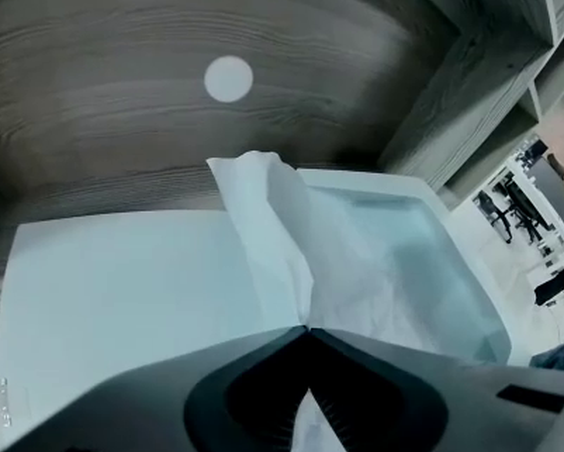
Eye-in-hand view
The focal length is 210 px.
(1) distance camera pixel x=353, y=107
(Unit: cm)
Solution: 27.5 cm, roughly.
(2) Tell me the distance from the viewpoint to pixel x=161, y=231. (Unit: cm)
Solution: Close to 19.1 cm.
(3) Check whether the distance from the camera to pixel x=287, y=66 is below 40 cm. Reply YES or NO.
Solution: YES
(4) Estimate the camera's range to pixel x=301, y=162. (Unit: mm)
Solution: I'd estimate 336 mm.
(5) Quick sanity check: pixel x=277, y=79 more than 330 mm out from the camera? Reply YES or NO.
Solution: NO
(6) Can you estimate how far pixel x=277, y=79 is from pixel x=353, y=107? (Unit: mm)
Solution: About 126 mm.
